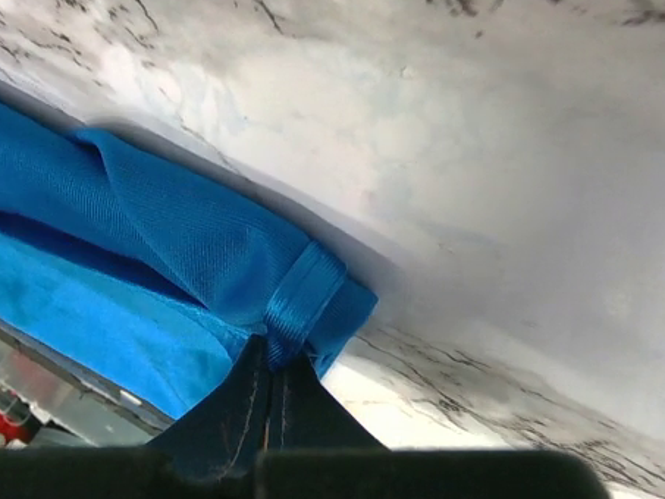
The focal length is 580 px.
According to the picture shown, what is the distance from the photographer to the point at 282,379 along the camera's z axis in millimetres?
109

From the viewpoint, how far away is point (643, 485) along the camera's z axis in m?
0.128

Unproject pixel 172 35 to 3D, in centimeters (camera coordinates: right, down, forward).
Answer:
(-2.5, -3.3, 8.9)

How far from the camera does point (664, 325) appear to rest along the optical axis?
0.087m

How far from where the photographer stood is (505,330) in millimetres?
107

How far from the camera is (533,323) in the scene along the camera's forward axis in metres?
0.102

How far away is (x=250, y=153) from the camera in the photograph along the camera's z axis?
10.3 cm

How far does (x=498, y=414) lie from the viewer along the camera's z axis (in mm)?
134

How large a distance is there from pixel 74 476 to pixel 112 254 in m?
0.124

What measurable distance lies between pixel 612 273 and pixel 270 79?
57 mm

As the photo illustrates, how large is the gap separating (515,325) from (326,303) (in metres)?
0.035

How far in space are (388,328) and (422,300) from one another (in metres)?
0.017

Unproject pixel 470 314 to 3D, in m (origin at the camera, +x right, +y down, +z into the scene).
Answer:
(0.026, 0.012, 0.109)

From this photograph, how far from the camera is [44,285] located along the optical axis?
207 mm

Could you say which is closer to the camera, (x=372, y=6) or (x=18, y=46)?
(x=372, y=6)

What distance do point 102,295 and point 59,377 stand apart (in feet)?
0.994

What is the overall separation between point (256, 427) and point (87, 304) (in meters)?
0.138

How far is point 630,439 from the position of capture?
0.380 ft

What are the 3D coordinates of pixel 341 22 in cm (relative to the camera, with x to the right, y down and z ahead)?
(0.1, -2.8, 7.3)

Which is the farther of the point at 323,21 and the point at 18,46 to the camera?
the point at 18,46

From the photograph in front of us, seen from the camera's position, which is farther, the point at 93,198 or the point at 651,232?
the point at 93,198

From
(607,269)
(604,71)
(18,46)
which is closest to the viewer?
(604,71)

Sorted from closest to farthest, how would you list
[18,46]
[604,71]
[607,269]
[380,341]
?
[604,71] < [607,269] < [18,46] < [380,341]
